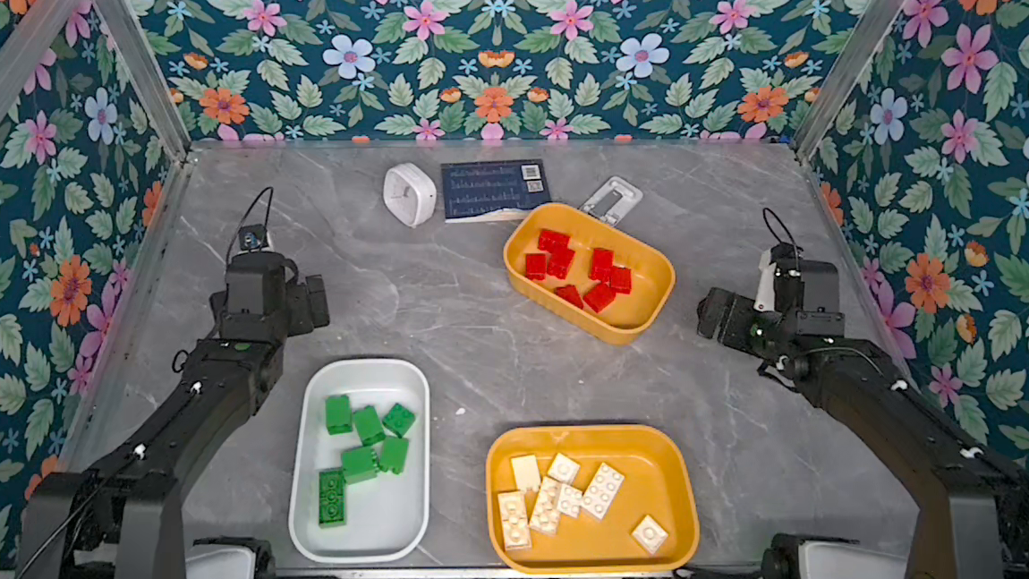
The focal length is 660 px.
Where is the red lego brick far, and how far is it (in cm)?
(556, 245), 105.2 cm
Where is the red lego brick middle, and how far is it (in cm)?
(601, 260), 103.5 cm
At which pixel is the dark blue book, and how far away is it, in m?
(471, 191), 1.139 m
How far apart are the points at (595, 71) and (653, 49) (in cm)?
10.1
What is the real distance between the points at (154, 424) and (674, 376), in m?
0.691
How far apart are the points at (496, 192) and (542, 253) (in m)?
0.144
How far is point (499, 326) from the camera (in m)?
0.985
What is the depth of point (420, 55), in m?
1.118
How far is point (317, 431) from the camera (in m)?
0.878
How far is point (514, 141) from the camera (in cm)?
125.6
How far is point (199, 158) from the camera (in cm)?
122.1
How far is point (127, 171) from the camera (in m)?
1.099
